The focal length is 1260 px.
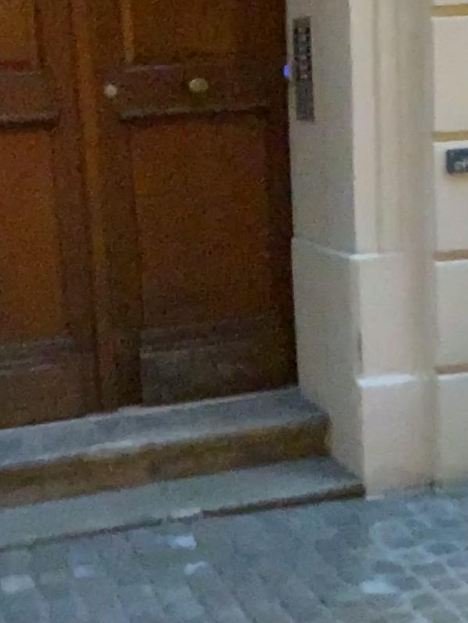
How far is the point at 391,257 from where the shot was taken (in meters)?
3.91

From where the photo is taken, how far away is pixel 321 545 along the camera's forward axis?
3.67 m

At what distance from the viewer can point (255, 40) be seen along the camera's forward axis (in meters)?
4.25

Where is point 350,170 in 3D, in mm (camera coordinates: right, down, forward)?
(361, -441, 3916)

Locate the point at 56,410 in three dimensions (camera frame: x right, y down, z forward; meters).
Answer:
(-0.60, 0.33, 4.23)

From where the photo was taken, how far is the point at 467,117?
3879 mm

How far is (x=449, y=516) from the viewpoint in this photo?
152 inches

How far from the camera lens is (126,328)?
428 cm

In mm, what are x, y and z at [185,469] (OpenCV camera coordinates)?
(-159, 517, 4122)

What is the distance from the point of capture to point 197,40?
13.8ft

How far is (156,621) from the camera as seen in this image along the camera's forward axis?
3.19 m

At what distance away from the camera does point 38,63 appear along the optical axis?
4.03 metres
